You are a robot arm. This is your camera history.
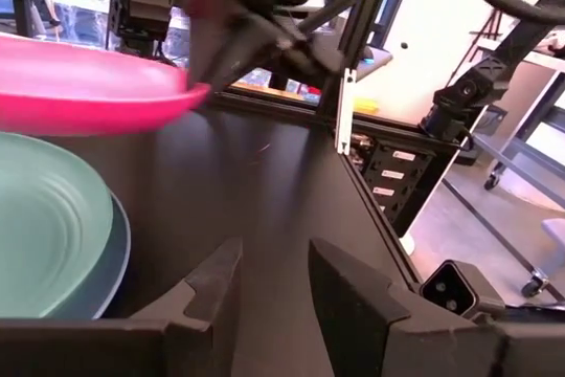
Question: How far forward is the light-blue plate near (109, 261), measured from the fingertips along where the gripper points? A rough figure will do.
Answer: About 112 millimetres.

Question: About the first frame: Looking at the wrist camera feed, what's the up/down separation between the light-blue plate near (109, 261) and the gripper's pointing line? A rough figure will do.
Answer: Down 73 millimetres.

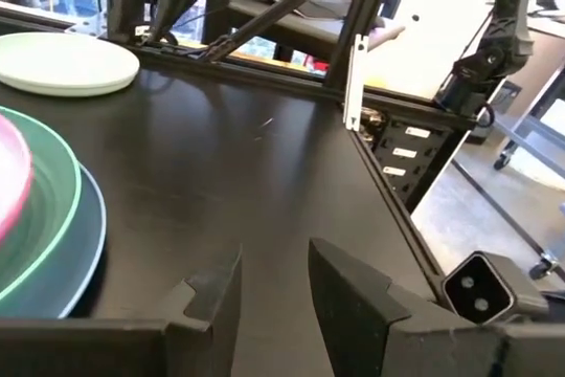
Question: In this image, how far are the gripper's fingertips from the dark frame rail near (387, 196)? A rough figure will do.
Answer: About 305 millimetres.

